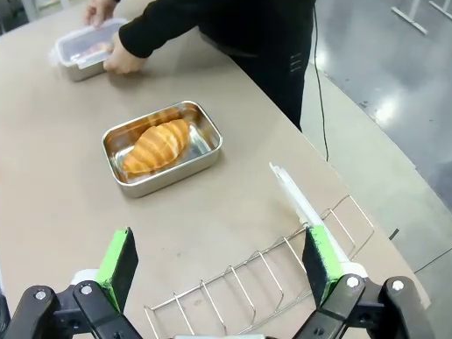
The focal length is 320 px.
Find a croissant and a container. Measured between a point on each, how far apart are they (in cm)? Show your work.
Croissant: at (161, 142), depth ≈ 52.9 cm
Container: at (201, 135), depth ≈ 58.5 cm
Offset in the image plane ≈ 6.7 cm
Depth offset = 58.5 - 52.9 = 5.6 cm
Total distance = √(offset in the image plane² + depth offset²) = √(6.7² + 5.6²) = 8.7 cm
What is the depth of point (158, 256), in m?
0.448
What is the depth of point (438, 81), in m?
2.009
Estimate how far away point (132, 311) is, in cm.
39.5
